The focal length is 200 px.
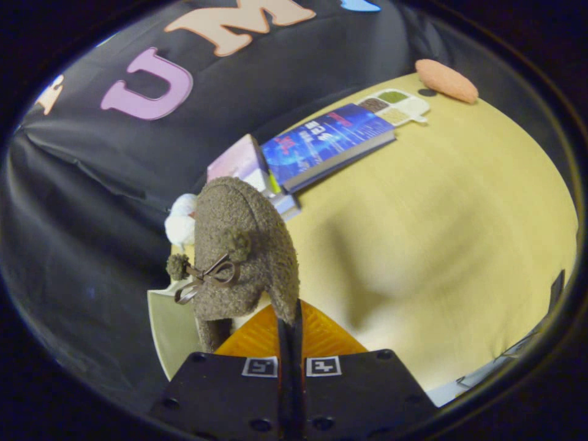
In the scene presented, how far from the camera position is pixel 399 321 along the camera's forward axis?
8.81 inches

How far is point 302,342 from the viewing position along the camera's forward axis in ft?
0.28

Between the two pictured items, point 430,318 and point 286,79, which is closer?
point 430,318

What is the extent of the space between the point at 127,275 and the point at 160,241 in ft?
0.79

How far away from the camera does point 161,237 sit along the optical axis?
74.8 centimetres

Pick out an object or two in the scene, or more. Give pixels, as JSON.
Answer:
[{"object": "fuzzy brown-grey shoe", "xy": [244, 257]}]

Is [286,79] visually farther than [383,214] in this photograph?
Yes

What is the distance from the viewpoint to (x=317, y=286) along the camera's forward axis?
318 millimetres

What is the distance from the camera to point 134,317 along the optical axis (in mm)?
457

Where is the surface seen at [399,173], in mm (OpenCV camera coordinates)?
(189, -100, 319)

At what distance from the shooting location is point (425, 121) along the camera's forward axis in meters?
0.31

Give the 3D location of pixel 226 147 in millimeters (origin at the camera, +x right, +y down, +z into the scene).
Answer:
(-264, -332, 711)

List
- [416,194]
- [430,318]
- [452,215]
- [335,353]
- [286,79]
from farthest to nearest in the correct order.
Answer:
[286,79] > [416,194] > [452,215] > [430,318] > [335,353]

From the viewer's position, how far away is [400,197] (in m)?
0.30

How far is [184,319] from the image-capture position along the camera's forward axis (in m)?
0.32

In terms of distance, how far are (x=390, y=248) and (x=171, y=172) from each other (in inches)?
33.09

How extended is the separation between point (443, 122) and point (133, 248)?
1083 millimetres

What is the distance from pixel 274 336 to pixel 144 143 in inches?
33.23
